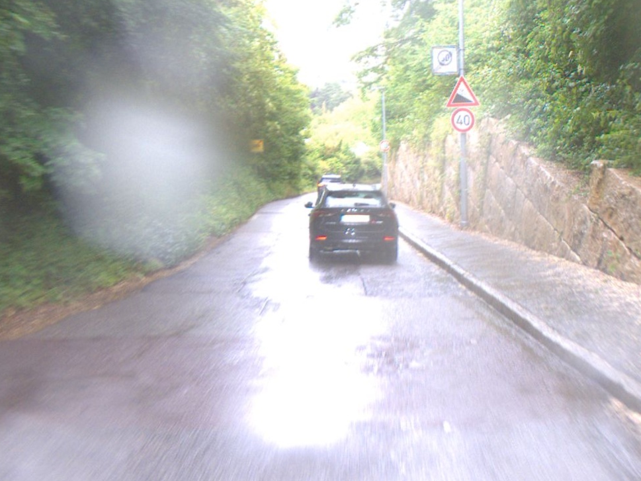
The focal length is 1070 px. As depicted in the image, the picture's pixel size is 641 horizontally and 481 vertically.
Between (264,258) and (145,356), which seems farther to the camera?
(264,258)

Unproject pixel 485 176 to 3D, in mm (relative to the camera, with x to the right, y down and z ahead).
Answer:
(3919, -1457, 25404)

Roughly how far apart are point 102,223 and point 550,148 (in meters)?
8.52

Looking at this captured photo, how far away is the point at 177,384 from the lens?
812 centimetres

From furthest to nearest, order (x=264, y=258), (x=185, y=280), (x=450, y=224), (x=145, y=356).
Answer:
(x=450, y=224) > (x=264, y=258) > (x=185, y=280) > (x=145, y=356)

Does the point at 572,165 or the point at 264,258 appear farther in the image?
the point at 264,258

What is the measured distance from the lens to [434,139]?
1354 inches

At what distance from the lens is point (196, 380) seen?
8302mm

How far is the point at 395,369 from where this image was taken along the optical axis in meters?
8.71

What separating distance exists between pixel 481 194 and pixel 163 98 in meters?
8.30

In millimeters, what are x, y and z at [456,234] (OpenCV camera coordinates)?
(3055, -139, 24197)

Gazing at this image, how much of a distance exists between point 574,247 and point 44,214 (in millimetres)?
8065

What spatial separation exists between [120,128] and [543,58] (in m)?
8.12

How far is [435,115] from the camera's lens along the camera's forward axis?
38.5 metres

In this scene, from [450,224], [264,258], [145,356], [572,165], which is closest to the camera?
[145,356]

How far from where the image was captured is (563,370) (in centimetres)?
872

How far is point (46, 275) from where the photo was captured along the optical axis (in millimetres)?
13190

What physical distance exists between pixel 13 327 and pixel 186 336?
6.83ft

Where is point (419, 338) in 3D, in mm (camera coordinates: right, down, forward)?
(966, 904, 10507)

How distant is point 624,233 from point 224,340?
5.93 m

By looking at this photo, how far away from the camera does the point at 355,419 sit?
690 centimetres

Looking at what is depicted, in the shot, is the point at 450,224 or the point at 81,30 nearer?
the point at 81,30

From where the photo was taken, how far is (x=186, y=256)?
20.7 metres
